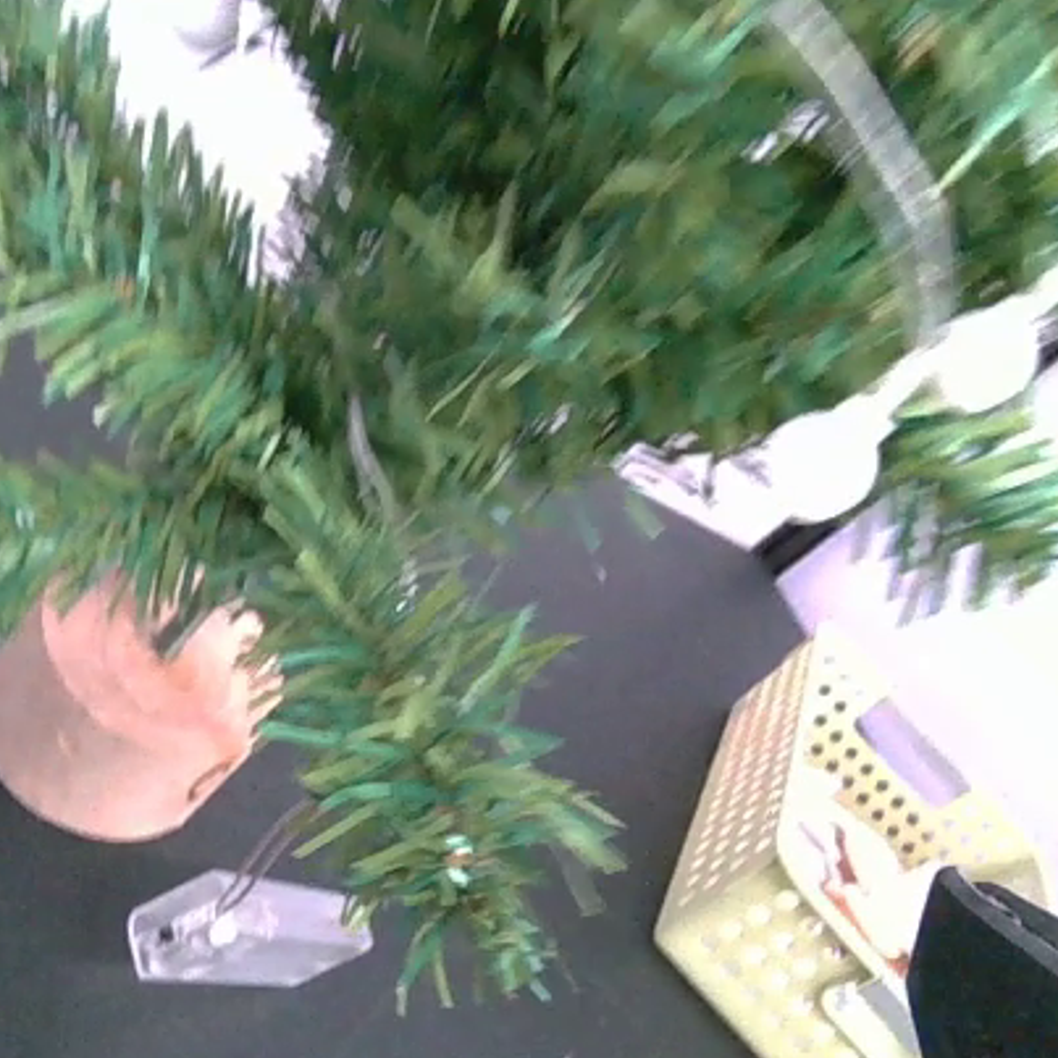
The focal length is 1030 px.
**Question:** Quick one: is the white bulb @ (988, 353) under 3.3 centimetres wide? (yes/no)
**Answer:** Yes.

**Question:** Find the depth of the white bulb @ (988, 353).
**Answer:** Maybe 16.2 centimetres.

